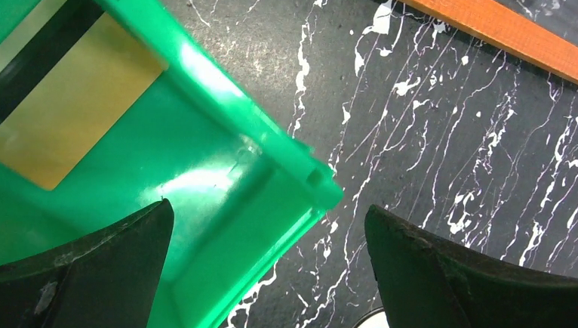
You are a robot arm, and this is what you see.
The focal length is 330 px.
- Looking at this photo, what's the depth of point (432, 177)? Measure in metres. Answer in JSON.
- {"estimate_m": 0.269}
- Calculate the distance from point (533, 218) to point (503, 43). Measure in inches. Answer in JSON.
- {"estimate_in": 8.6}
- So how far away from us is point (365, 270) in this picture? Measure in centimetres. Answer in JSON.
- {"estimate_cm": 27.4}
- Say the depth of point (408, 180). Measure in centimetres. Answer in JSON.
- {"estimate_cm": 25.9}
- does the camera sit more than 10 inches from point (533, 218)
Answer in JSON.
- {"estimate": true}
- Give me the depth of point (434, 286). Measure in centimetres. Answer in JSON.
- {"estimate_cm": 8.8}
